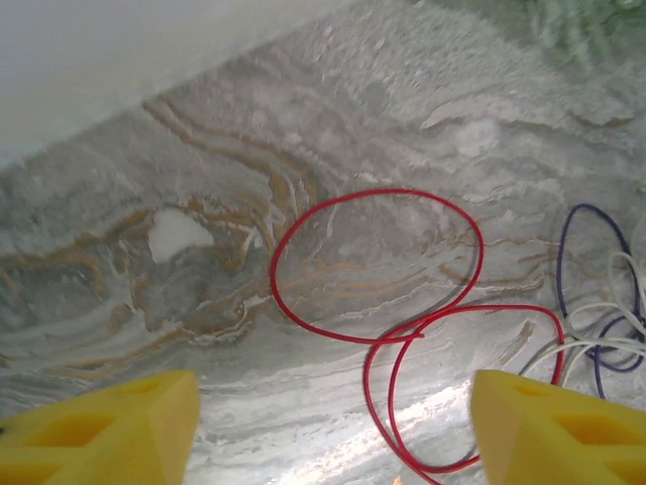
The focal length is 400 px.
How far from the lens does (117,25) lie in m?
0.14

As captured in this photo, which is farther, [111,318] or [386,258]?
[386,258]

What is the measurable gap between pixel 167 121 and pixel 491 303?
0.490 ft

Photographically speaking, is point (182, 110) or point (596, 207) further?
point (596, 207)

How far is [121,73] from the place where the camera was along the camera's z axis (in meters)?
0.13

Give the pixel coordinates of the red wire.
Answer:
[379,191]

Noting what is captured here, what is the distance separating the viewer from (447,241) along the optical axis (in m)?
0.17

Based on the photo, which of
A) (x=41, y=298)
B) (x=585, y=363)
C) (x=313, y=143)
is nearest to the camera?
(x=41, y=298)

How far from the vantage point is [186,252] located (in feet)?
0.46

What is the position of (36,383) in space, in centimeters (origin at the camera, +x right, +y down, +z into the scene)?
(-9.4, 4.5, 12.7)

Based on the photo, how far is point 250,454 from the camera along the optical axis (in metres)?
0.14

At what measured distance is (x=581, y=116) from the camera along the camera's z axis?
0.19 m

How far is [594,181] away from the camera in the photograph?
19.0cm

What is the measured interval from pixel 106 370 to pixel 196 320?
0.107 ft

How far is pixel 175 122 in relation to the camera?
5.66 inches

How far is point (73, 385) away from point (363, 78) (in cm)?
15.6

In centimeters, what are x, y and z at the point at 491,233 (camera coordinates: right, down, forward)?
(7.2, -0.4, 17.3)

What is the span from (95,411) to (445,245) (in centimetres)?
13.6
